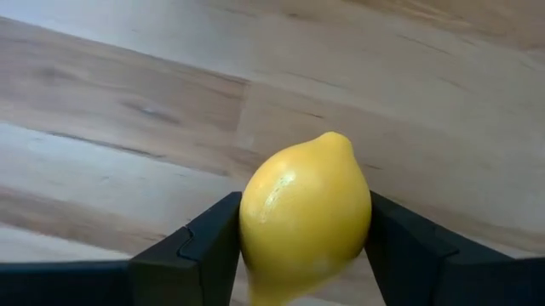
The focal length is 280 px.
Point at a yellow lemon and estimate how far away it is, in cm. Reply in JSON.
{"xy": [305, 204], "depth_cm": 8.3}
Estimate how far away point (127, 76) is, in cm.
12.1
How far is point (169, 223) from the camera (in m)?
0.124
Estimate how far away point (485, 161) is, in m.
0.131
